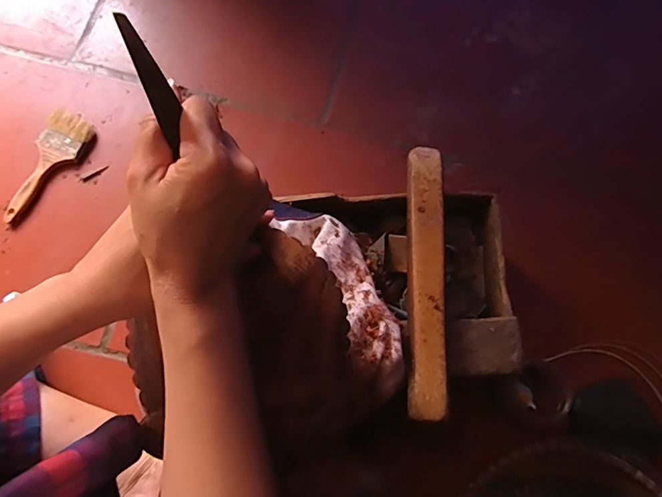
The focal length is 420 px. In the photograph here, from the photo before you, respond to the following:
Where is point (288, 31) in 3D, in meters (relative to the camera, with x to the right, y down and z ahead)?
(-0.071, -0.356, 0.684)

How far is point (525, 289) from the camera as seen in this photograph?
0.798 metres

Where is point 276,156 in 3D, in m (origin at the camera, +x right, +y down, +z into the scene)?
(-0.084, -0.142, 0.641)

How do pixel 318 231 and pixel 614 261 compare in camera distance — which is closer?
pixel 318 231

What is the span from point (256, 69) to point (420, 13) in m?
0.293

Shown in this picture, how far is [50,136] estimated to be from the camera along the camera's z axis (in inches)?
24.11

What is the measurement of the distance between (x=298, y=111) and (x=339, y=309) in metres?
0.420

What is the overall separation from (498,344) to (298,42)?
550 millimetres

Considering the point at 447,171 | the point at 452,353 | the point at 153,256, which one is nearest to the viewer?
the point at 153,256

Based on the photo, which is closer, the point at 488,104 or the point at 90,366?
the point at 90,366

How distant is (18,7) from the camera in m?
0.873

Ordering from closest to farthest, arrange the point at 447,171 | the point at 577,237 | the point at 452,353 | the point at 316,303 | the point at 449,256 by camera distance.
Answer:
the point at 316,303
the point at 452,353
the point at 449,256
the point at 447,171
the point at 577,237

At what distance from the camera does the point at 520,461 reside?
0.514 meters

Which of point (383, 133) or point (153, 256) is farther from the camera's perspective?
point (383, 133)

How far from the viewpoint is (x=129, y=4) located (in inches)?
27.57

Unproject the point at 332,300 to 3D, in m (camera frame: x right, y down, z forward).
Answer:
(0.001, 0.042, 0.338)

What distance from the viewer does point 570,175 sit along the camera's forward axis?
0.812 metres

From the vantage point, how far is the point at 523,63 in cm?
71.2

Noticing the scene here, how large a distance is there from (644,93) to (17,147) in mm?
1065

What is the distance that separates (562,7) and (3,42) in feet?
3.126

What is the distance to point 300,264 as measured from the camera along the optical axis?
33.9 cm

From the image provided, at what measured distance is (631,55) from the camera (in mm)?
781

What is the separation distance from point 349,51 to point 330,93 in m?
0.083
